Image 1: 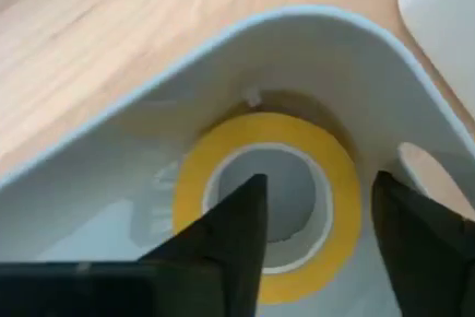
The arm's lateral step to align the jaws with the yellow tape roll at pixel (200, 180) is 0.037 meters to the left.
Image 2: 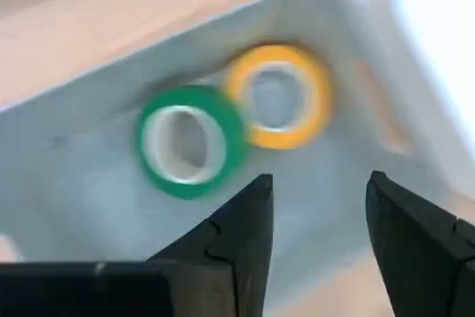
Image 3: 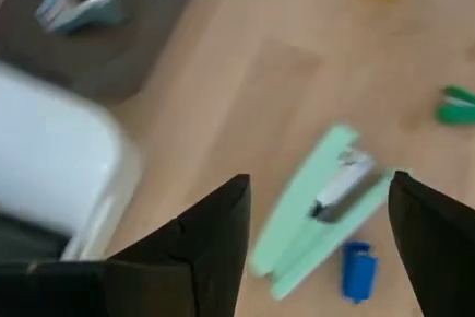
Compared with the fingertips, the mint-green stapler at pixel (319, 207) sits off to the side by 0.013 meters to the right.
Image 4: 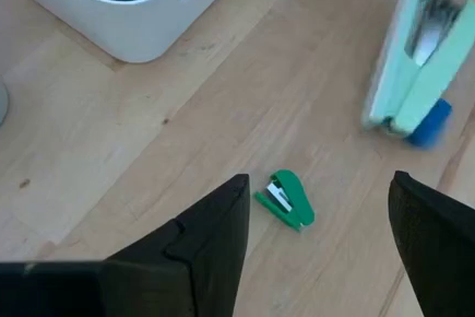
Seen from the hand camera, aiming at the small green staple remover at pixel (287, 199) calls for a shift down.
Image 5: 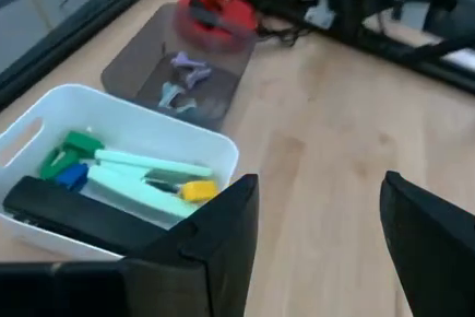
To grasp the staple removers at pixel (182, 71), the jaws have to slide left.
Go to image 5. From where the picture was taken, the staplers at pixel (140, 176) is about 0.358 meters away.
